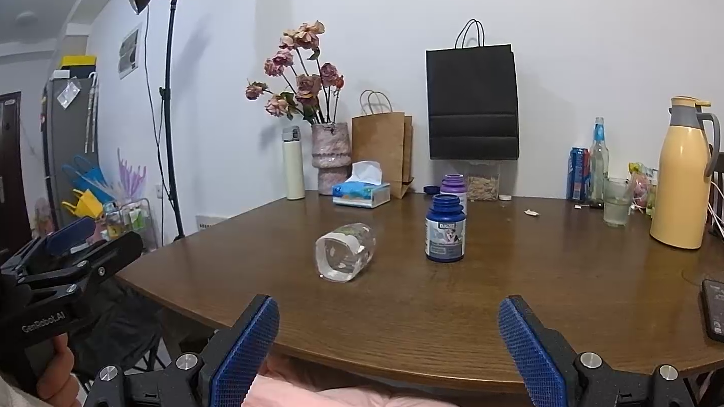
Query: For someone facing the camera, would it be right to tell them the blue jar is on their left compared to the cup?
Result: no
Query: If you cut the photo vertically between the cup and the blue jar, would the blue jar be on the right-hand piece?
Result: no
